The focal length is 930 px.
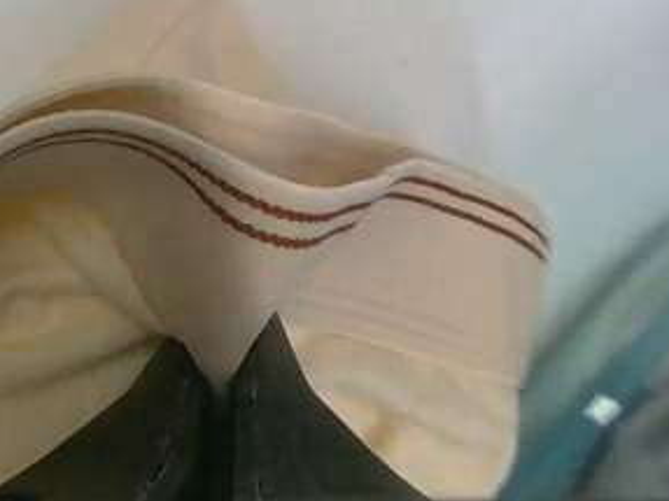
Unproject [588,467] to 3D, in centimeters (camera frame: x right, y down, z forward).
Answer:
(6.7, 5.7, 25.2)

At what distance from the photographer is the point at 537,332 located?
289mm

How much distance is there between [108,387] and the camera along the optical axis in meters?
0.142

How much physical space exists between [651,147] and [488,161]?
0.056 meters

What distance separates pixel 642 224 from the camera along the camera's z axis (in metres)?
0.296

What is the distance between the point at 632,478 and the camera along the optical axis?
9.85 inches

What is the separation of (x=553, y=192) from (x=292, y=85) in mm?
88

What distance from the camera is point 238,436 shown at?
9.3cm

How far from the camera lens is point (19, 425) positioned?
14.2 centimetres

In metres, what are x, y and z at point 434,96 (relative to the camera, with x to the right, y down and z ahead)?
(0.028, -0.044, 0.264)

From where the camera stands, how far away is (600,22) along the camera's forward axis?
27.6 centimetres

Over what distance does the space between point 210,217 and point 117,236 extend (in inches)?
0.64

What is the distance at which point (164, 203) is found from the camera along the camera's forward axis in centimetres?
13.8

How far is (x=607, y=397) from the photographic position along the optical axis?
0.777ft

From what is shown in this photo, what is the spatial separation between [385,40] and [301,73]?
0.026 m

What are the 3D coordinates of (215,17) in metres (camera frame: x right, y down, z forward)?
(-0.031, -0.061, 0.238)

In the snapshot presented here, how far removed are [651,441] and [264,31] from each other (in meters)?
0.152
